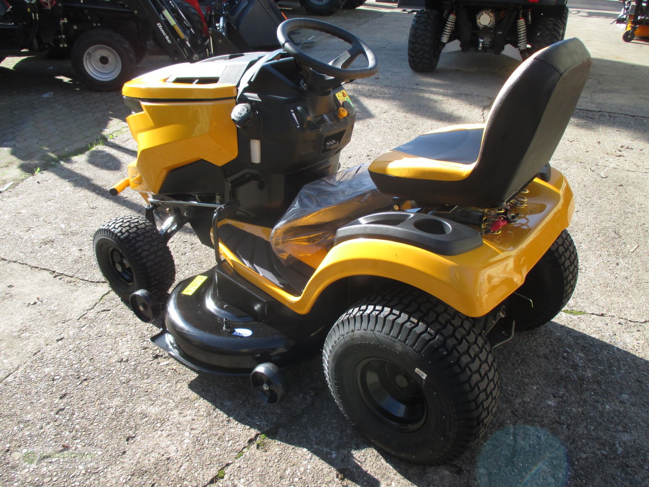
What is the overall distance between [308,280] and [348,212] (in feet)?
1.01

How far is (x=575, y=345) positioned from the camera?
2.26 meters

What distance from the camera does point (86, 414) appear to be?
198 cm

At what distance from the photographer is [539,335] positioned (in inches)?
90.9

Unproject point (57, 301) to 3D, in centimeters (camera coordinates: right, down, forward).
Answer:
(-140, 30, 264)

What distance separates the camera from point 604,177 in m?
3.86

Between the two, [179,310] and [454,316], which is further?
[179,310]

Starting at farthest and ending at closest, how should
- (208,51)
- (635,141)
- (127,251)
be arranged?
(208,51), (635,141), (127,251)

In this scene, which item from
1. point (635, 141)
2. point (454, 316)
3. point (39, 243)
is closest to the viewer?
point (454, 316)

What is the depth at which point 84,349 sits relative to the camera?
231cm

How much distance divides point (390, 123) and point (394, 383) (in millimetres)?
3562

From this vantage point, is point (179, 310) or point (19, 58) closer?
point (179, 310)

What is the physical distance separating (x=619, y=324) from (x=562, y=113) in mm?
1375

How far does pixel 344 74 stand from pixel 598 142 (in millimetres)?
3577

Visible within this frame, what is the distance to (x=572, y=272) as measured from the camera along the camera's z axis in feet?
6.73

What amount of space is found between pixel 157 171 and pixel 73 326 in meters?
0.89

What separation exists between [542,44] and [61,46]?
571cm

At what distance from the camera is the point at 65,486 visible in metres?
1.71

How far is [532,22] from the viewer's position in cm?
610

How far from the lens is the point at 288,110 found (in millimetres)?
1949

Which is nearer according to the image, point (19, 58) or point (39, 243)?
point (39, 243)

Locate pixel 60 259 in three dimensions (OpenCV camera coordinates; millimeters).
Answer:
(-1567, 95, 2992)

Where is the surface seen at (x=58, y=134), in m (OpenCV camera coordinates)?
(-2.57, -1.05, 4.87)
